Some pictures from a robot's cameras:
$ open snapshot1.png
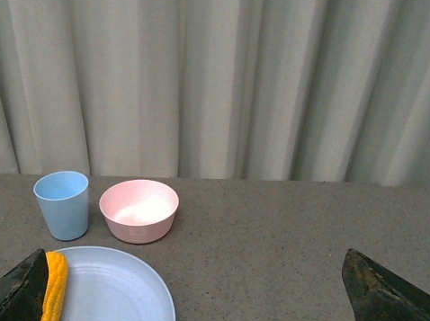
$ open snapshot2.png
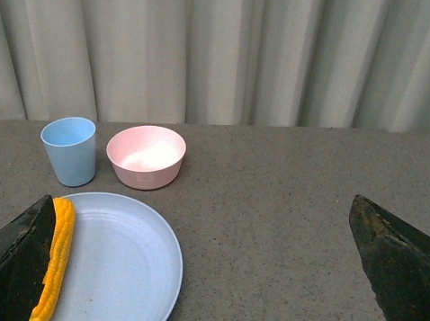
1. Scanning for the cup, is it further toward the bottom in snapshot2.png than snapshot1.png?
no
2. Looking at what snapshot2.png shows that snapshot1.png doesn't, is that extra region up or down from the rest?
down
